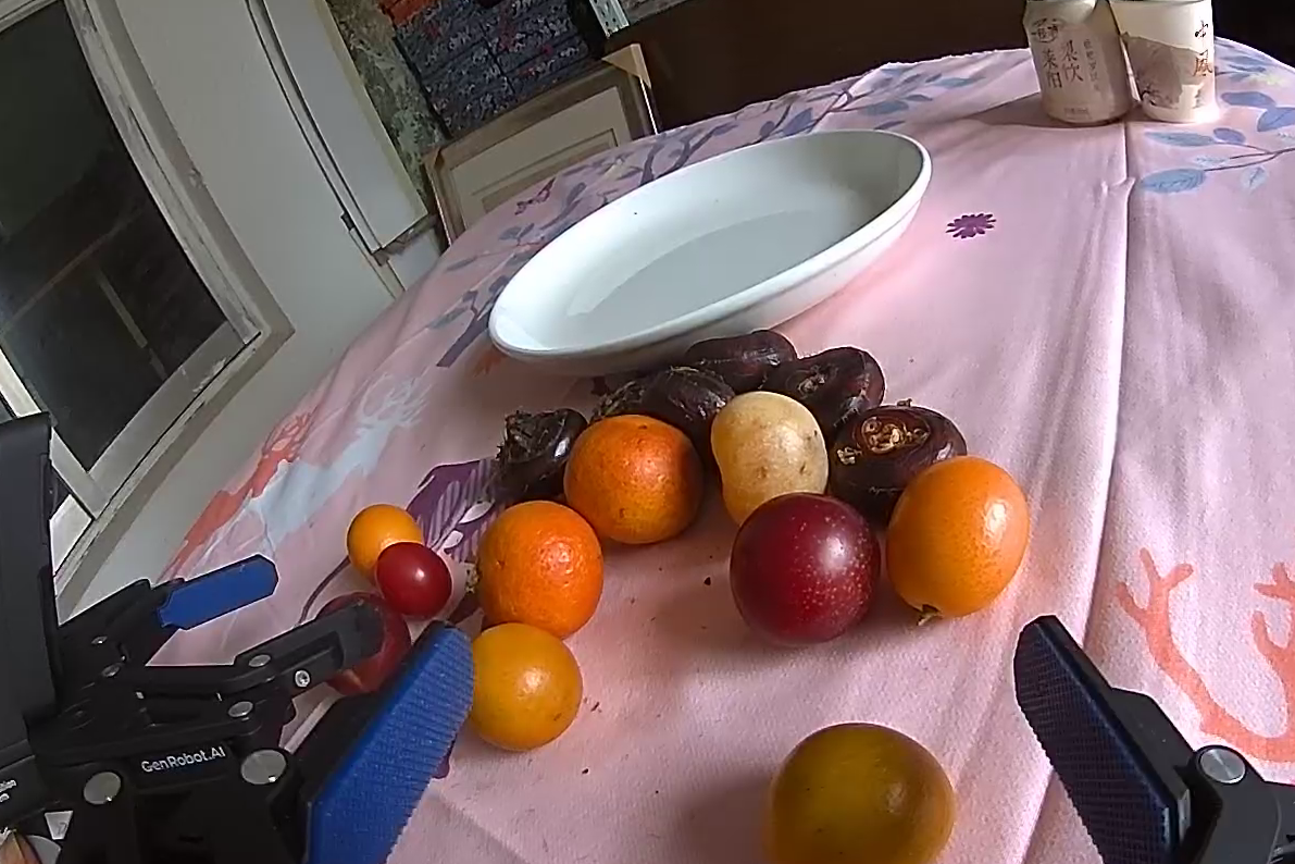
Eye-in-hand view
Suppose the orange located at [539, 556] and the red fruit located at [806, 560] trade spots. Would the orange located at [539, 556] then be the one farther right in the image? yes
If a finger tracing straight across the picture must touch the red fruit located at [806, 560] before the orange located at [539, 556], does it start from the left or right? right
